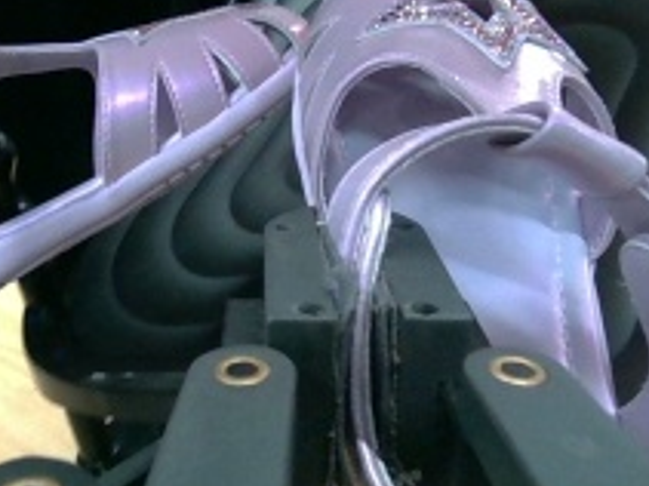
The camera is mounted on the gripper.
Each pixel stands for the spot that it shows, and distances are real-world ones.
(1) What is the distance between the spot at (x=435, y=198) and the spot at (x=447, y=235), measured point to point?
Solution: ~0.9 centimetres
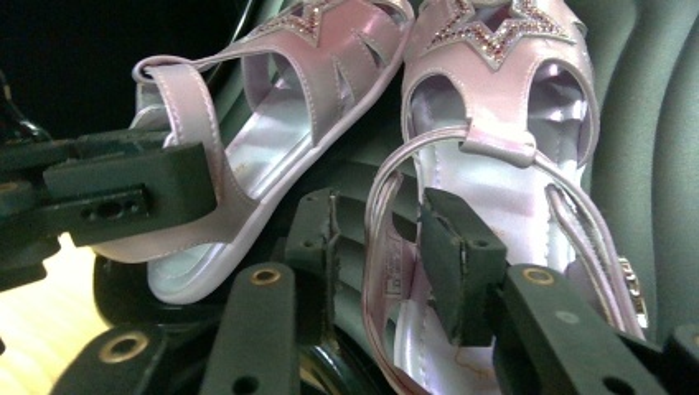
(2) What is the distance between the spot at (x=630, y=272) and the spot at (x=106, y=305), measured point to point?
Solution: ~21.6 centimetres
